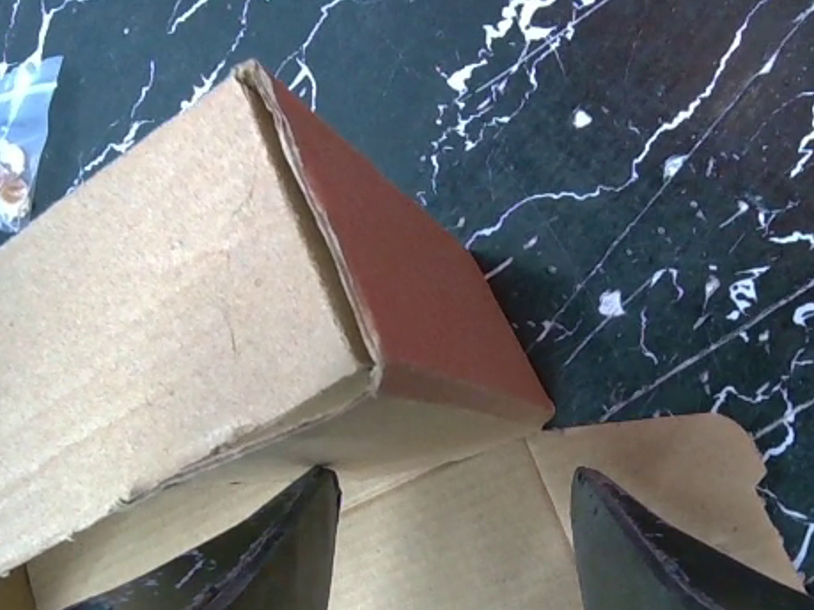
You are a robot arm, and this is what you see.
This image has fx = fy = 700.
camera depth of the cardboard at <238, 295>	9.9 cm
